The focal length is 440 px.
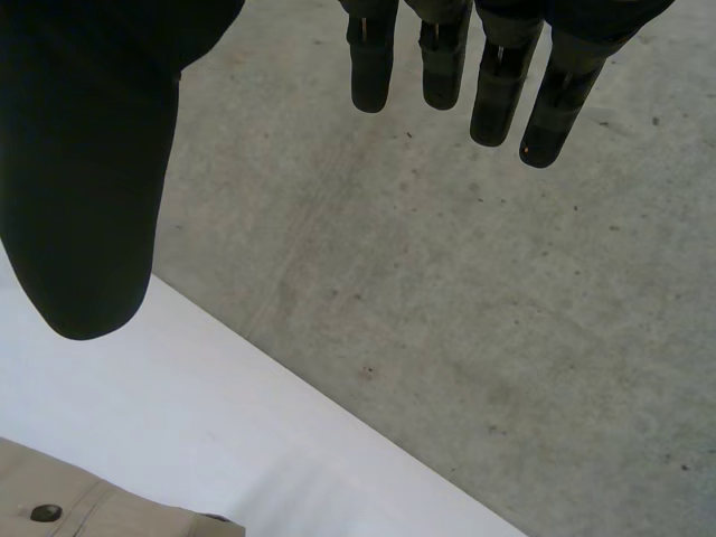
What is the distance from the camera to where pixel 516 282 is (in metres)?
0.645

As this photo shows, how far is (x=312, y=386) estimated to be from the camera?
72.7 centimetres

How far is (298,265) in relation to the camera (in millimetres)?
730

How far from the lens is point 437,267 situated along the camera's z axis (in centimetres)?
67.3

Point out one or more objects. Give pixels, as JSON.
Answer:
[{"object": "shorts", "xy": [147, 518]}]

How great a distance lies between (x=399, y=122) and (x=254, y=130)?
0.812ft

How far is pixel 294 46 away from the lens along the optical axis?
2.376ft

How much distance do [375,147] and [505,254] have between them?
0.846 feet

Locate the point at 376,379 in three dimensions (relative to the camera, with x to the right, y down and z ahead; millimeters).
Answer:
(36, 183, 701)

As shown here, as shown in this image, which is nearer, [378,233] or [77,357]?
[77,357]

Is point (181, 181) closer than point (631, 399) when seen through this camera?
No

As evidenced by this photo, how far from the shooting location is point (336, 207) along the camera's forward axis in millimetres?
712

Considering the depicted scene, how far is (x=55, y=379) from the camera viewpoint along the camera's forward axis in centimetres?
45.0

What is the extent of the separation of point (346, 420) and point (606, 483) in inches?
15.09

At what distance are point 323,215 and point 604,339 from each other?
45.4cm

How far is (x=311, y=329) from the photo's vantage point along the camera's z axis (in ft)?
2.386

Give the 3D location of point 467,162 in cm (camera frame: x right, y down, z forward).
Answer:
(16.9, -15.3, 65.9)
